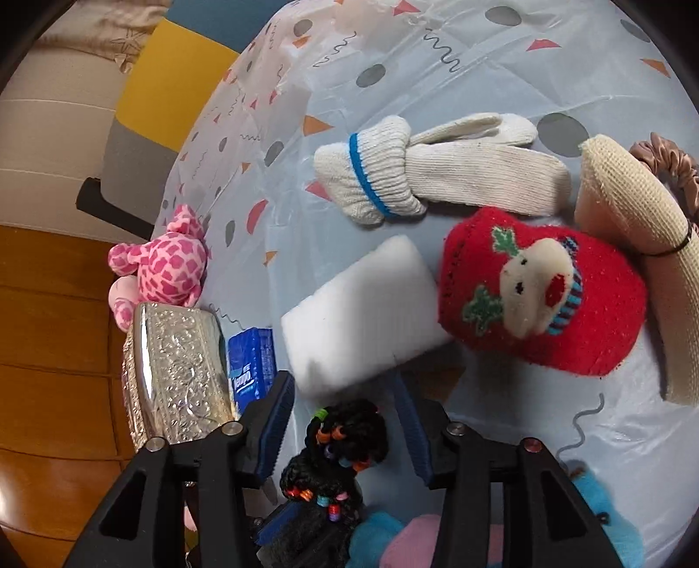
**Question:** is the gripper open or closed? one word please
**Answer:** open

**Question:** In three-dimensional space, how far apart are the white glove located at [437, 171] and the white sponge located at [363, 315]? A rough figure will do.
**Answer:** around 78 millimeters

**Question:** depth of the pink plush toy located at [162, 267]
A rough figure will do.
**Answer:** around 264 millimeters

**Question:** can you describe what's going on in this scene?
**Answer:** a gripper is reaching over a table covered with a shiny, party-patterned plastic sheet. spread around on it are knitted items, a white block, a small blue packet, a silvery embossed box and some soft toys. there's also a bundle of dark braided hair with colourful beads near the gripper.

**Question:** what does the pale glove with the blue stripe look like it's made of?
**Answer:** it looks like it's made of knitted fabric.

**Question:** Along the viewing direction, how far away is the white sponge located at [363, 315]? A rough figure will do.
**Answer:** around 135 millimeters

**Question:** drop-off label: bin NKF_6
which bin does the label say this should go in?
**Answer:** bin NKF_6

